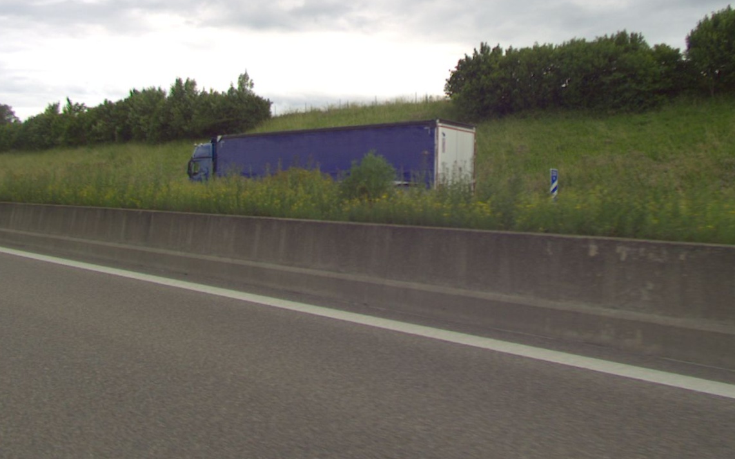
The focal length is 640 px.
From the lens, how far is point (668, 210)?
6.32 meters

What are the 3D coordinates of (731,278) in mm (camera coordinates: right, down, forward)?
(2826, 366, 5008)

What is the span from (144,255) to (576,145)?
105ft

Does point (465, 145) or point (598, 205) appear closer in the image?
point (598, 205)

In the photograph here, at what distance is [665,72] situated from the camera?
38.3m

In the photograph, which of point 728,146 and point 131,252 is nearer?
point 131,252

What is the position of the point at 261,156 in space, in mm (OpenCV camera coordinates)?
(-4920, -3345, 29738)

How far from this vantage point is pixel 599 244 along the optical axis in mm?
5716

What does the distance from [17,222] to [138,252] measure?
5.44 m

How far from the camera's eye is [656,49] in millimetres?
38704

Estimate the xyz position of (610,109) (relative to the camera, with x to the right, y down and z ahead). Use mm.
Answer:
(15370, -7396, 39922)

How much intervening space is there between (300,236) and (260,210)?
1249 mm

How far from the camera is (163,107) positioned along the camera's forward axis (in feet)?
242

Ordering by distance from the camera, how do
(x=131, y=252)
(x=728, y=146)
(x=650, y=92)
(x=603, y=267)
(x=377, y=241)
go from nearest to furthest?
(x=603, y=267) < (x=377, y=241) < (x=131, y=252) < (x=728, y=146) < (x=650, y=92)

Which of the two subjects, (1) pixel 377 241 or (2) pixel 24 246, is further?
(2) pixel 24 246

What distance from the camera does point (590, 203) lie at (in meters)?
6.84

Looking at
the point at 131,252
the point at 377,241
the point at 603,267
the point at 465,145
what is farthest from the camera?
the point at 465,145

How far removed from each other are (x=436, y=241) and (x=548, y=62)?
40.4 meters

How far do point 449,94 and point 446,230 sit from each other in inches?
1776

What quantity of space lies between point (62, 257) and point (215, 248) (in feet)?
15.9

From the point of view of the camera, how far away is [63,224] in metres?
13.0

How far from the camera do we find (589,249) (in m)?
5.76

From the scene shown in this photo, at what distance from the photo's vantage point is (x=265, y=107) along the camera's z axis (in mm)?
68454
